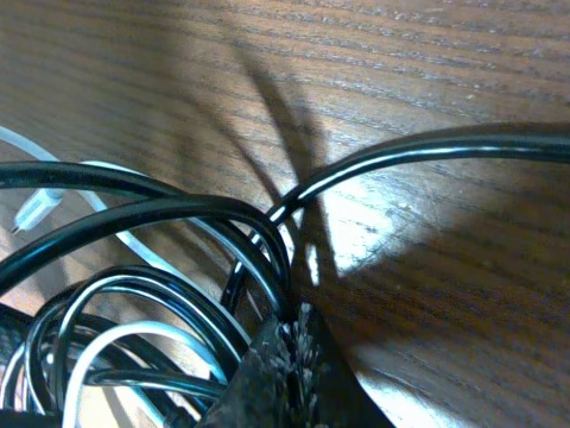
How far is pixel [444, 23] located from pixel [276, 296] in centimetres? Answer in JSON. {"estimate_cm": 6.4}
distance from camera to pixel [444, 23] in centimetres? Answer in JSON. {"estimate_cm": 7.0}
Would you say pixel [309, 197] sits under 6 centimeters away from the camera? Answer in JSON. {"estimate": false}
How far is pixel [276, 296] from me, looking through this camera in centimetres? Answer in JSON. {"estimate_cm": 8.7}
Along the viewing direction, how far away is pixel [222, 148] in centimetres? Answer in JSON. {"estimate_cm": 9.9}
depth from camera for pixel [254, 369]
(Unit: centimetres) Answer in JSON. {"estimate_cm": 6.8}
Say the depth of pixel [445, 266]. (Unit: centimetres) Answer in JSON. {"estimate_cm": 7.8}
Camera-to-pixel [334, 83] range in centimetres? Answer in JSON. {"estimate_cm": 8.2}
